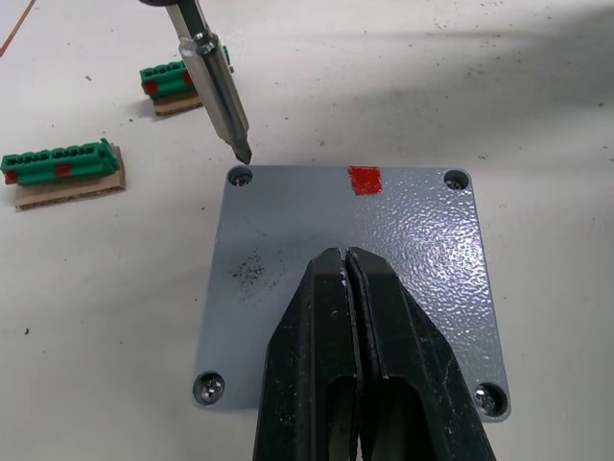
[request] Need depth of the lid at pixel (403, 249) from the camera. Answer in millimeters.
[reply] 104 millimeters
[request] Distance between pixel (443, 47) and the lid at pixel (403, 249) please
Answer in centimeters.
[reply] 17.8 centimeters
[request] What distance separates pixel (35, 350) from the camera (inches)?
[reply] 5.9 inches
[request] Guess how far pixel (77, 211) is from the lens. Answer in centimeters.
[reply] 17.9 centimeters
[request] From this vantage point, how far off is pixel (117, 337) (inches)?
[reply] 5.9 inches
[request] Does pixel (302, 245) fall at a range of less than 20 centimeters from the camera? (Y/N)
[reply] Y
